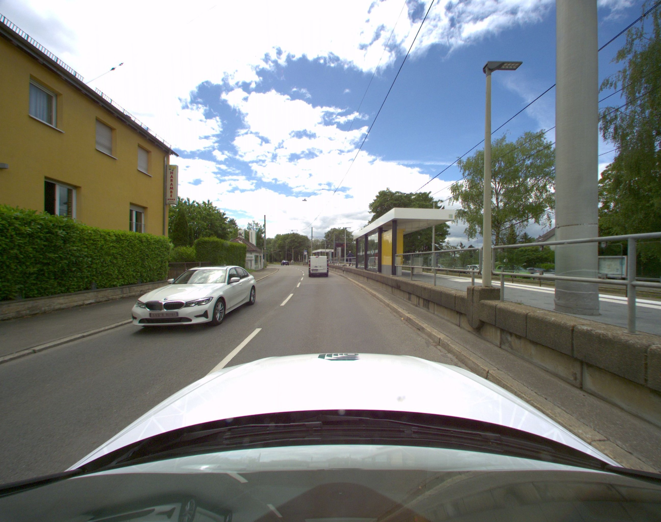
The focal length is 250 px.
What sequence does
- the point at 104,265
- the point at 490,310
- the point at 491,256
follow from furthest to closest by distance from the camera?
the point at 104,265, the point at 491,256, the point at 490,310

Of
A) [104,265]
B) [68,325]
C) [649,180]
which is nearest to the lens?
[68,325]

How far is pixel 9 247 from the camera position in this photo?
5.78 m

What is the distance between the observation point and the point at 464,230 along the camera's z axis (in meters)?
27.6

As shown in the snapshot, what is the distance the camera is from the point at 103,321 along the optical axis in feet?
20.7

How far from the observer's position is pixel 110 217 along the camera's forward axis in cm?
1176

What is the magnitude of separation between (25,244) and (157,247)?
505 centimetres

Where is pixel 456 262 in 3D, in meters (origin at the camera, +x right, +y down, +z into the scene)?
(15.49, 0.31, 31.54)

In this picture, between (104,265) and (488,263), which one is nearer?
(488,263)

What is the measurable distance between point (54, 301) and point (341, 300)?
28.2ft

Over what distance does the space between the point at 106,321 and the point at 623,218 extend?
20716 millimetres

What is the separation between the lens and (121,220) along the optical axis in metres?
12.4

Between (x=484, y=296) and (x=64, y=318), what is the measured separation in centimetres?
966

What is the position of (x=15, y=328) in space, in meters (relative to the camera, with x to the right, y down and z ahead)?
(-7.01, 1.50, 5.43)

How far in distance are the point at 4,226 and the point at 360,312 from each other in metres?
8.81

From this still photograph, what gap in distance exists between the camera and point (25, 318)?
6.13 metres

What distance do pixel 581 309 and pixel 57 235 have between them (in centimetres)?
1150

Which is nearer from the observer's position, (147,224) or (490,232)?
(490,232)

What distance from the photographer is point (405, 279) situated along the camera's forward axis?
858cm

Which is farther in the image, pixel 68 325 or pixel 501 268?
pixel 68 325

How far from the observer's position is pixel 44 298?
6652mm

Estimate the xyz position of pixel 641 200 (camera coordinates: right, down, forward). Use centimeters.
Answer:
(1433, -274, 1157)

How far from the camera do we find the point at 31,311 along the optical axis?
6361mm
